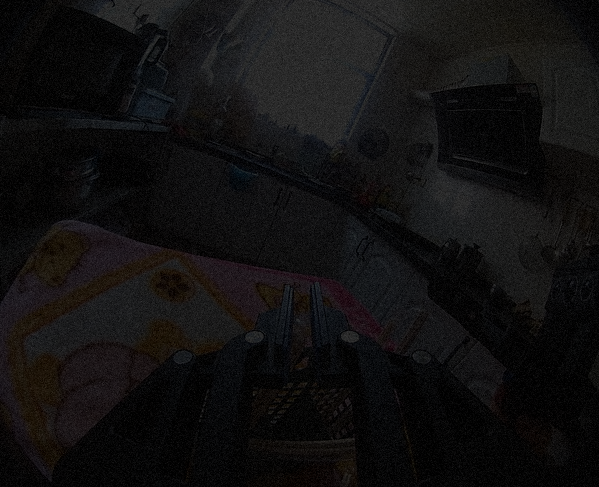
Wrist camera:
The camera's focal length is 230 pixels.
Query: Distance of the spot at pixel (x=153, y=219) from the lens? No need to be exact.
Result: around 1.3 m
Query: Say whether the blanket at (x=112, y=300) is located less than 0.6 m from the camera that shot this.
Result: yes
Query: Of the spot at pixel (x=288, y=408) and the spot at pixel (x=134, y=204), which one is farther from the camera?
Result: the spot at pixel (x=134, y=204)
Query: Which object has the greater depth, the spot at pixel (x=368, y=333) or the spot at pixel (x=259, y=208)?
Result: the spot at pixel (x=259, y=208)
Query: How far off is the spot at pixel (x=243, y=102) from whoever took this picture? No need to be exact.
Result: around 1.6 m
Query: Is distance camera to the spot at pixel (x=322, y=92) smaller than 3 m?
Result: yes
